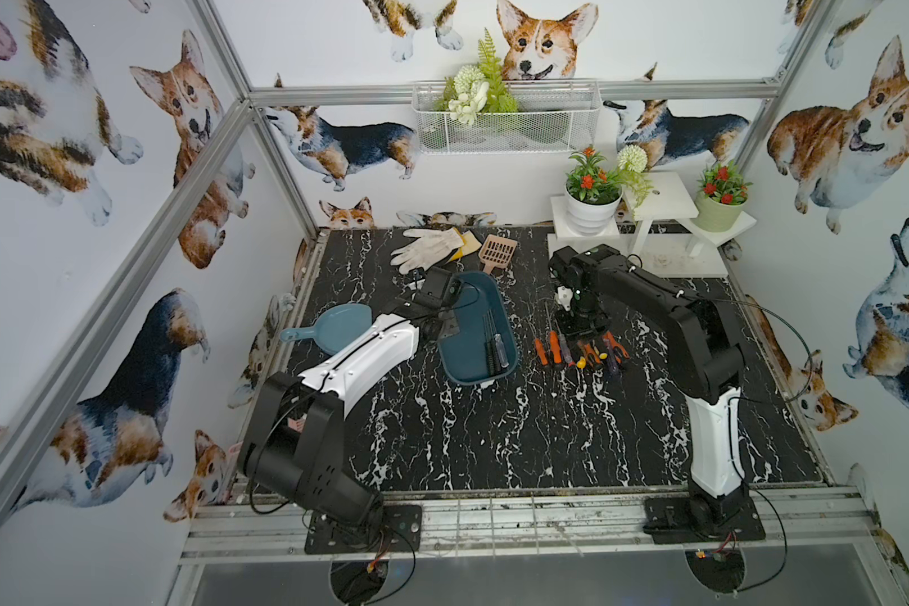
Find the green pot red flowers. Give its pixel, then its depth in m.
(722, 200), 0.939 m
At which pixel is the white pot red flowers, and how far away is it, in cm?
(593, 193), 88.9 cm
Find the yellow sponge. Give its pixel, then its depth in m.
(469, 242), 1.192 m
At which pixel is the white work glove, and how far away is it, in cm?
(432, 244), 117.6 cm
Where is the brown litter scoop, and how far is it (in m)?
(499, 252), 1.182 m
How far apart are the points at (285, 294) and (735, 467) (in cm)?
107.0
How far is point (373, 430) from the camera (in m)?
0.87
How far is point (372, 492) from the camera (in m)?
0.65
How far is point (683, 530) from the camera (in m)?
0.74
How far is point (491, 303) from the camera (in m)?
0.98
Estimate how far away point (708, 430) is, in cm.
60.0
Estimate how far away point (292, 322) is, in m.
1.07
